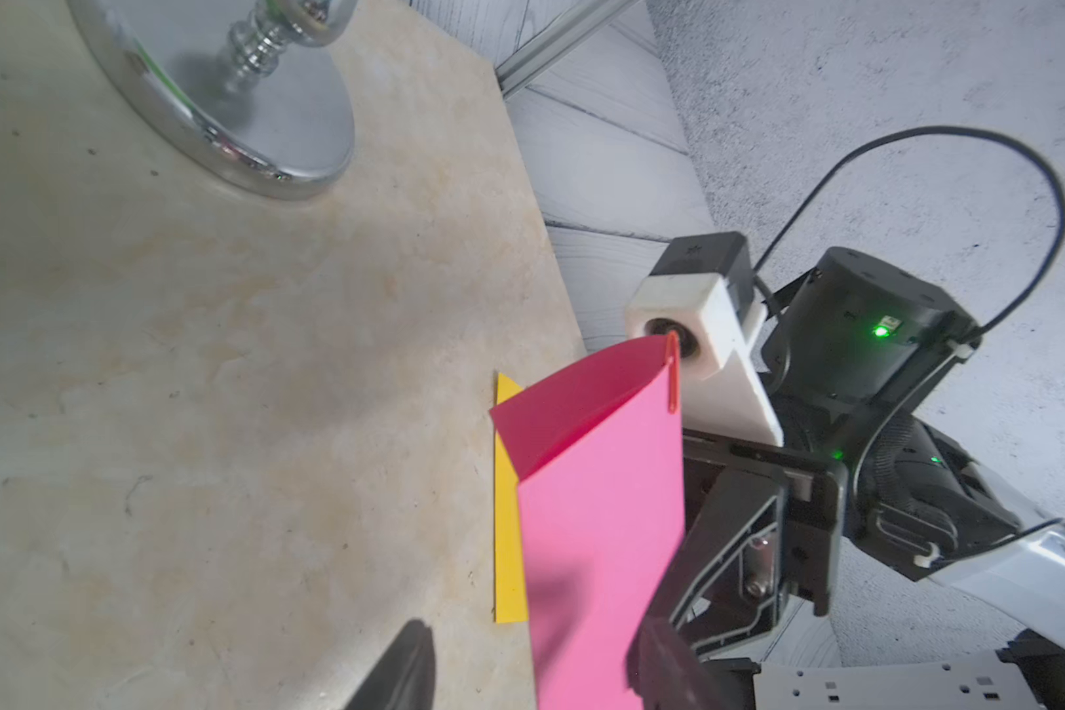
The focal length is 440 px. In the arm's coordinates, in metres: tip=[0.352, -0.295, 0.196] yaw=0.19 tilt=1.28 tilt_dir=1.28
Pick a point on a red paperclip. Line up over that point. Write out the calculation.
Red paperclip: at (673, 379)
Spot straight below the gripper: (161, 649)
Offset right in the picture ≈ 0.013 m
Offset up in the picture ≈ 0.053 m
Picture right, in the arm's axes = (cos(yaw), sin(yaw)) = (cos(0.19), sin(0.19)) = (0.982, 0.189)
Picture up, in the arm's axes = (-sin(yaw), cos(yaw)) = (-0.189, 0.982)
Move = offset right · picture right + offset up · picture up = 0.013 · (0.982, 0.189) + 0.053 · (-0.189, 0.982) = (0.003, 0.055) m
New position = tip + move = (0.352, -0.295) + (0.003, 0.055) = (0.355, -0.240) m
Length of the move = √(0.003² + 0.055²) = 0.055 m
Lined up before the move (within 0.02 m)? 0.055 ≥ 0.02, so no
